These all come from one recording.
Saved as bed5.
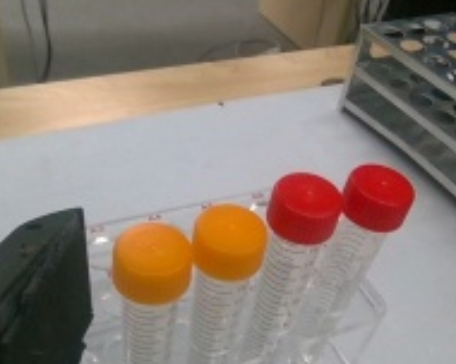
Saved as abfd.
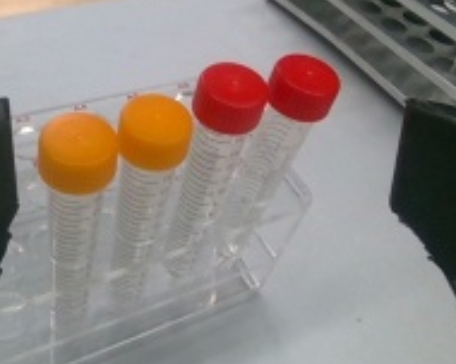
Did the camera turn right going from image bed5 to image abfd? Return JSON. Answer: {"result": "yes"}
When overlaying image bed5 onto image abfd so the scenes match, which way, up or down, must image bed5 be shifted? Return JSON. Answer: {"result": "up"}
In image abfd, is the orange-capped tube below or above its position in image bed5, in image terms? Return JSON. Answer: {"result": "above"}
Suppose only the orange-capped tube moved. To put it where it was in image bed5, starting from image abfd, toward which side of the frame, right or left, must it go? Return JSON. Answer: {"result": "right"}
